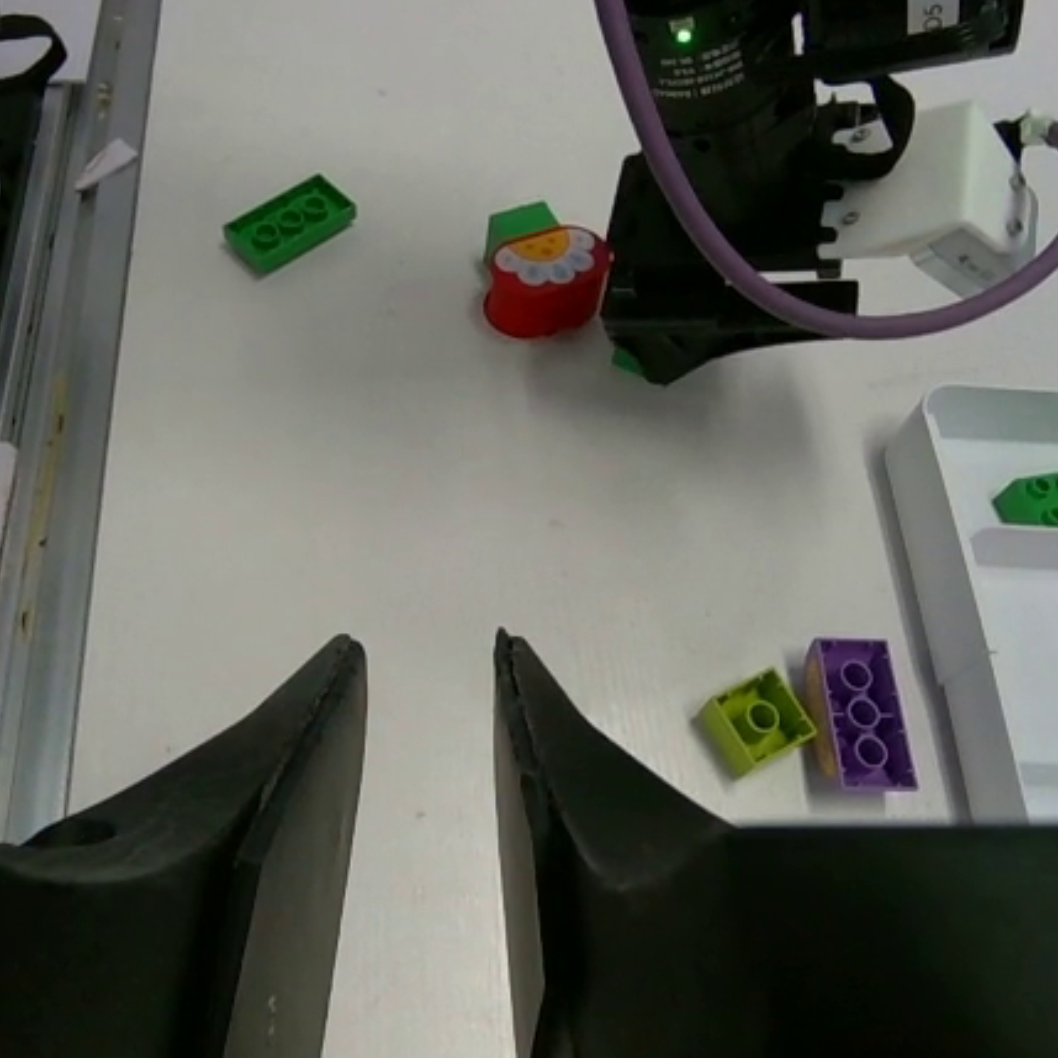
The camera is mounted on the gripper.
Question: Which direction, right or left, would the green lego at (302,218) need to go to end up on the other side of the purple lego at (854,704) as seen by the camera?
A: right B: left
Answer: A

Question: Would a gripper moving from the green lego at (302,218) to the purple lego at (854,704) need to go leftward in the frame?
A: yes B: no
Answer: B

